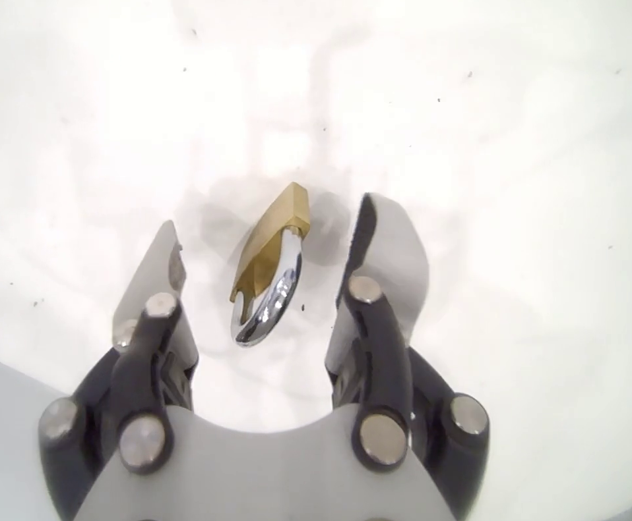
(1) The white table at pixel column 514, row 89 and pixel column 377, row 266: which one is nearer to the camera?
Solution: pixel column 377, row 266
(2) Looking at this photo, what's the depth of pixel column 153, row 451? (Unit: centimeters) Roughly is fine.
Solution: roughly 6 cm
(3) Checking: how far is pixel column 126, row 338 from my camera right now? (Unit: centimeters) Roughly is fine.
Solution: roughly 8 cm
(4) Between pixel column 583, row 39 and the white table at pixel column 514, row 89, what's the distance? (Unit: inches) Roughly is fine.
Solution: roughly 1 in
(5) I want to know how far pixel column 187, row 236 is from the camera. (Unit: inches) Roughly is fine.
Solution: roughly 6 in
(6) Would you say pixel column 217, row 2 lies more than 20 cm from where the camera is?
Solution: no
